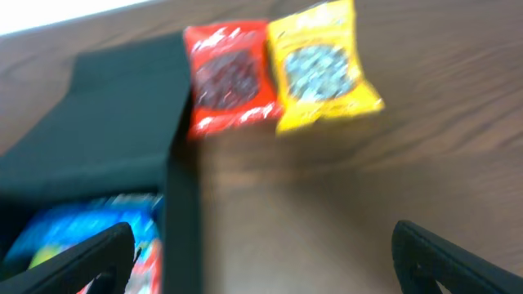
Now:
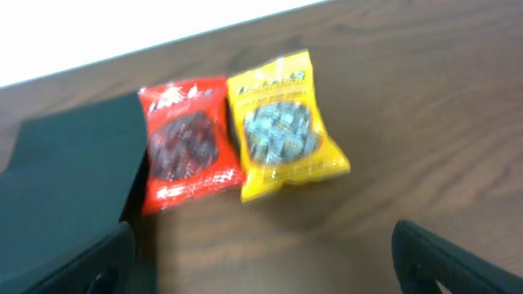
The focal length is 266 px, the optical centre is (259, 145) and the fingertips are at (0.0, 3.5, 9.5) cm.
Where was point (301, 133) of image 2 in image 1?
[339, 75]
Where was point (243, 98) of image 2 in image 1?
[284, 40]
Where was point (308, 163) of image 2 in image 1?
[343, 102]
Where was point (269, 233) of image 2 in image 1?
[298, 163]
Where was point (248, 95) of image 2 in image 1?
[289, 38]
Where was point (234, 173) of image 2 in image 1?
[273, 107]
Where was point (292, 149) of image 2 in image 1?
[329, 88]
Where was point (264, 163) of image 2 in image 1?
[301, 100]
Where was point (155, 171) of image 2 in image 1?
[201, 101]
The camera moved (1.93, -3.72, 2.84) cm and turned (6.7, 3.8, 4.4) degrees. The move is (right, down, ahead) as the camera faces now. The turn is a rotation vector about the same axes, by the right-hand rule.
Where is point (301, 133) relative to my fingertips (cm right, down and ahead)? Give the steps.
Same point in image 1: (339, 75)
Lens distortion: small
With the camera's turn undone = (339, 75) rotated by (-6.7, -3.8, -4.4) degrees = (314, 103)
Parallax in y = 103 - 133 = -30 px
Pixels from centre = 103 - 145 = -42 px
Depth = (focal length · move down - pixels from centre · move ahead) / parallax = (266 · (-3.72) - (-42) · 2.84) / (-30) = (-989.52 - (-119.28)) / (-30) = -870.24 / (-30) = 29.0 cm
Right of the camera = (x - centre x) · depth / focal length = (301 - 259) · 29.0 / 266 = 4.6 cm
Down from the camera = (y - centre y) · depth / focal length = (133 - 145) · 29.0 / 266 = -1.3 cm
From the fingertips = (right, down, depth) - fingertips = (4.6, -1.3, 29.0) - (0.0, 3.5, 9.5) = (4.6, -4.8, 19.5) cm
Between the fingers? no
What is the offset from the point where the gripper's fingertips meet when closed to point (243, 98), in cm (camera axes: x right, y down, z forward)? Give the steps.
Same point in image 1: (284, 40)
Lens distortion: small
With the camera's turn undone = (284, 40) rotated by (-6.7, -3.8, -4.4) degrees = (259, 74)
Parallax in y = 74 - 98 = -24 px
Pixels from centre = 74 - 145 = -71 px
Depth = (focal length · move down - pixels from centre · move ahead) / parallax = (266 · (-3.72) - (-71) · 2.84) / (-24) = (-989.52 - (-201.64)) / (-24) = -787.88 / (-24) = 32.8 cm
Right of the camera = (x - centre x) · depth / focal length = (243 - 259) · 32.8 / 266 = -2.0 cm
Down from the camera = (y - centre y) · depth / focal length = (98 - 145) · 32.8 / 266 = -5.8 cm
From the fingertips = (right, down, depth) - fingertips = (-2.0, -5.8, 32.8) - (0.0, 3.5, 9.5) = (-2.0, -9.3, 23.3) cm
Between the fingers? no
